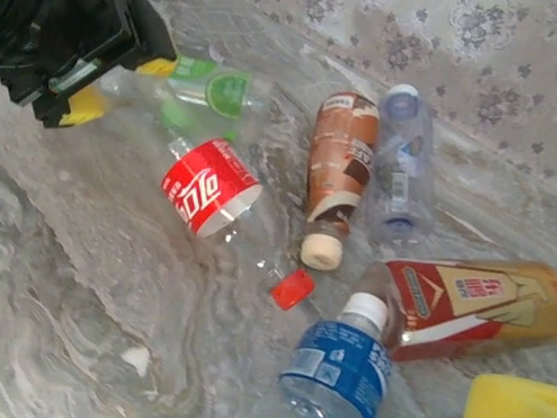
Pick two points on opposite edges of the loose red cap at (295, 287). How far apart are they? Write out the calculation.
Physical size: about 3.0 cm
Opposite edges: (275, 302), (310, 276)
Apparent size = sqrt((310 - 275)^2 + (302 - 276)^2) = 44 px
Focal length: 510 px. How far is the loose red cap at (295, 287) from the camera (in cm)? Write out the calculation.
Depth = focal length * physical size / apparent size = 510 * 3.0 / 44 = 34.8 cm
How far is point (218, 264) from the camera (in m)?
0.419
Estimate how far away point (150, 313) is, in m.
0.386
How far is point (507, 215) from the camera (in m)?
0.493
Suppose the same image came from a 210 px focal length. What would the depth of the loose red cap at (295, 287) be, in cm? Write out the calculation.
Depth = focal length * physical size / apparent size = 210 * 3.0 / 44 = 14.3 cm
